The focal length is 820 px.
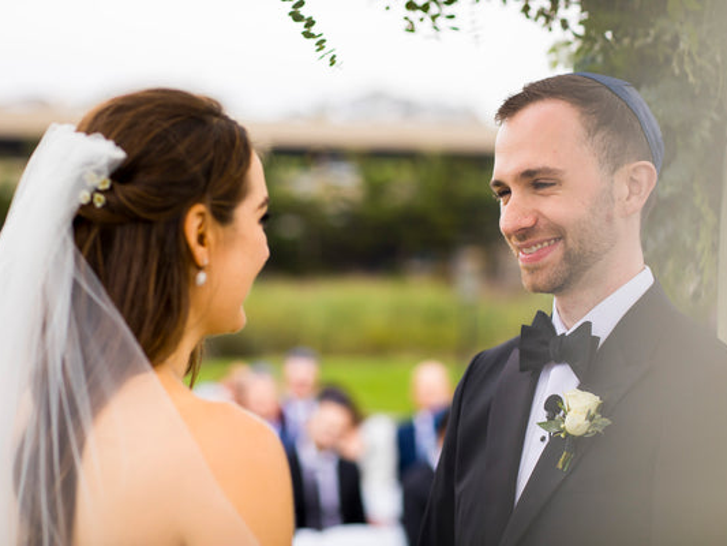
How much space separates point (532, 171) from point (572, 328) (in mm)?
364

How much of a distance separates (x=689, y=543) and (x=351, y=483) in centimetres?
534

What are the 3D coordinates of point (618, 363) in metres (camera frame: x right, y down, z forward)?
(0.55, 0.19, 1.76)

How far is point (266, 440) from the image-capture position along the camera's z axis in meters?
1.67

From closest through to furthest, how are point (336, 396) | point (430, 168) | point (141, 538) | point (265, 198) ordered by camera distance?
point (141, 538), point (265, 198), point (336, 396), point (430, 168)

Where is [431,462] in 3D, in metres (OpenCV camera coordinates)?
(0.54, 1.50, 6.48)

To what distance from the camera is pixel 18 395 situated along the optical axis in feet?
5.72

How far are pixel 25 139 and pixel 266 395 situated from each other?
15.6 m

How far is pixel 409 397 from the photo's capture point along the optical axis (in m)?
20.3

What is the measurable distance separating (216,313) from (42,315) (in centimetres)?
37

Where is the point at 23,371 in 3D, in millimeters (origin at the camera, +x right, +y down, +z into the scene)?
(-731, 213, 1744)

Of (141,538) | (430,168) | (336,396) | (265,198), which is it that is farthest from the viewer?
(430,168)

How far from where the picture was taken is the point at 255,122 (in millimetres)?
18928

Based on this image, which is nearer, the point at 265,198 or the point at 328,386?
the point at 265,198

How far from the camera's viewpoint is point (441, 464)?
2.07m

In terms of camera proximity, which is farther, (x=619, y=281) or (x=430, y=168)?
(x=430, y=168)

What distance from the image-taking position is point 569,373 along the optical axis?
73.0 inches

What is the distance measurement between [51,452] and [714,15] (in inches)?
69.2

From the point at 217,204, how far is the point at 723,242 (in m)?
1.19

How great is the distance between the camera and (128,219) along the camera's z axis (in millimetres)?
1667

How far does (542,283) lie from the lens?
1.78 meters

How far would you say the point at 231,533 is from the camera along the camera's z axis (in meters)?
1.58
